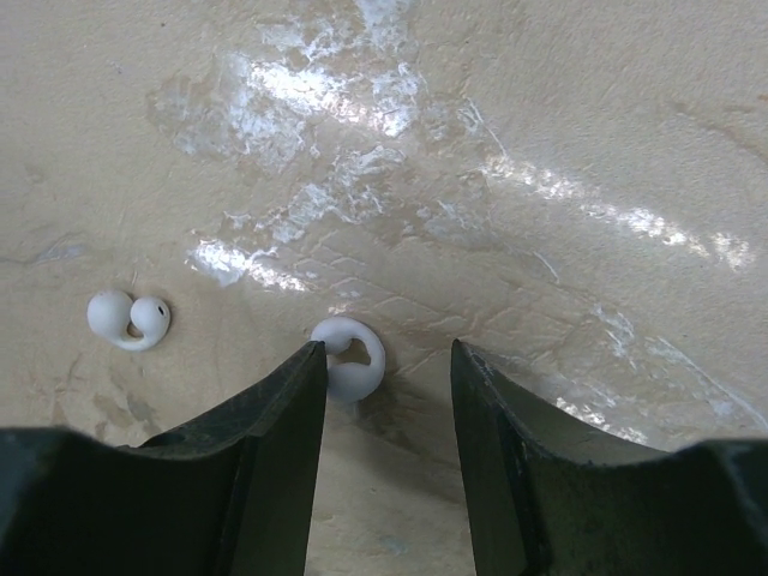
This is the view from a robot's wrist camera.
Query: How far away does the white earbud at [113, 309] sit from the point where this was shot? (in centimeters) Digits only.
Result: 16.6
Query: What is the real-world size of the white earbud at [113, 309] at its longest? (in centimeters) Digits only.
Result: 2.8
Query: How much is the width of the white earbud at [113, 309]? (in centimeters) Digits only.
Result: 1.8
